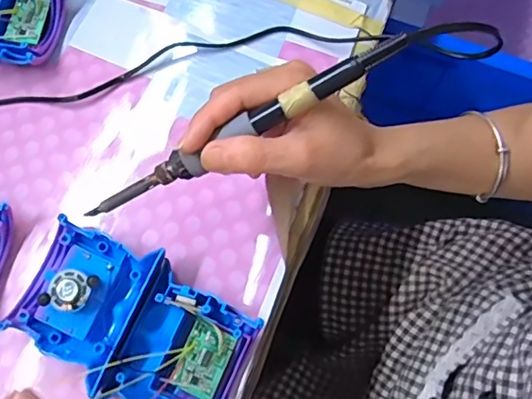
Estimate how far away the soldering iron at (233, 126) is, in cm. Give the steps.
Edges: (99, 215), (408, 34)
Physical span parallel to the image plane ≈ 20.2 cm
Apparent span = √((408 - 99)² + (215 - 34)²) = 358 px
Focal length ≈ 530 px
Depth = focal length · physical span / apparent span = 530 · 20.2 / 358 = 29.9 cm
